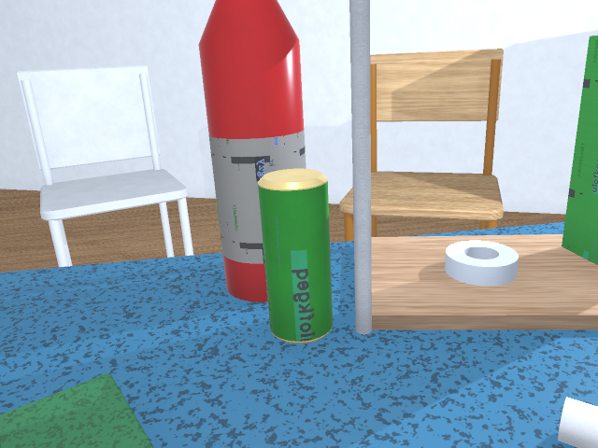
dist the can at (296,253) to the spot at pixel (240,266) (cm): 11.0
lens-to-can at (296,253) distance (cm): 36.0
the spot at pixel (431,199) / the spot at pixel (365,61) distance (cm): 106.8
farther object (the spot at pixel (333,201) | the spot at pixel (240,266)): spot at pixel (333,201)
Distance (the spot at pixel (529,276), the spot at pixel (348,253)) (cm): 19.6
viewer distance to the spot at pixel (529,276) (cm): 44.9
